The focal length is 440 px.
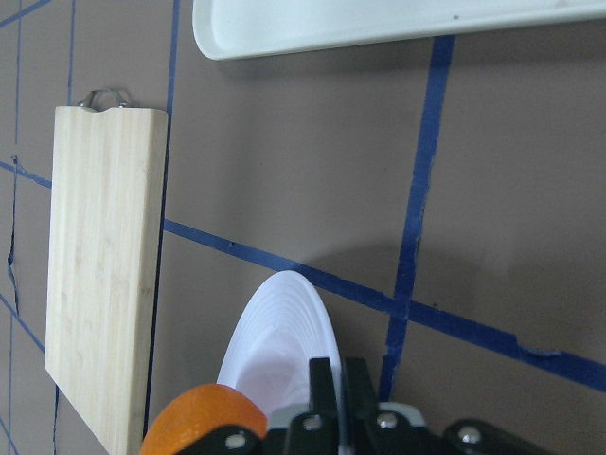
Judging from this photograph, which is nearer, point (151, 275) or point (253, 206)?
point (253, 206)

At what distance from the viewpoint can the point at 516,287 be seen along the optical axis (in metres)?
0.18

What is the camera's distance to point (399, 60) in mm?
212

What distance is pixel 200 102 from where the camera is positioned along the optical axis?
0.33 m

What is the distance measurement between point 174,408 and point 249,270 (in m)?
0.10

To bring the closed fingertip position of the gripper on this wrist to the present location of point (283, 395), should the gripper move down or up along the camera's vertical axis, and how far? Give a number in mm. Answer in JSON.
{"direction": "down", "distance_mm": 29}

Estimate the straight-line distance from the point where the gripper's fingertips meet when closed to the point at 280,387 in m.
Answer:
0.08

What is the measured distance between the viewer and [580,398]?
0.529 feet

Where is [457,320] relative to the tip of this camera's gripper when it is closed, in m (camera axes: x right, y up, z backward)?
(0.055, 0.018, -0.033)

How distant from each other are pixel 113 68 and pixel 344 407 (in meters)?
0.42

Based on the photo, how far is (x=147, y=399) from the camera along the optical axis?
396 mm

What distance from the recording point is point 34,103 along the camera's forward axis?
2.019ft

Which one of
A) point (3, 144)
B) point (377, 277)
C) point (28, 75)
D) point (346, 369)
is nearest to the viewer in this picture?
point (346, 369)

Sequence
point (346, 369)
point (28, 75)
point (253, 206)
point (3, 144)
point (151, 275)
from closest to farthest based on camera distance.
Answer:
1. point (346, 369)
2. point (253, 206)
3. point (151, 275)
4. point (28, 75)
5. point (3, 144)

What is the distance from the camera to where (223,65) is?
0.31m

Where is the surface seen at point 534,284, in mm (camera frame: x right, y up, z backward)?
(89, -24, -172)

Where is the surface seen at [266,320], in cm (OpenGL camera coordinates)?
(-2.4, -5.5, -25.2)

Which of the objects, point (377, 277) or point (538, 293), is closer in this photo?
point (538, 293)

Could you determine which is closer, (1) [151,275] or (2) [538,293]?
(2) [538,293]

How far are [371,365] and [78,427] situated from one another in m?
0.46

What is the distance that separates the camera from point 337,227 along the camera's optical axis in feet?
0.79

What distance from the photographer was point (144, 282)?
1.233 ft

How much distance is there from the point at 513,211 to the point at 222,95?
216 mm

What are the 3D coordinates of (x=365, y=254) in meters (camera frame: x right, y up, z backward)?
(0.029, -0.016, -0.228)

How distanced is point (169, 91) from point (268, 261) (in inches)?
7.05

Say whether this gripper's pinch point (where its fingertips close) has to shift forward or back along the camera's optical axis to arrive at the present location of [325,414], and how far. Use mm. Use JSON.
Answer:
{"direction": "back", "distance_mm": 40}

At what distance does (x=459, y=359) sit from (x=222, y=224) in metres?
0.19
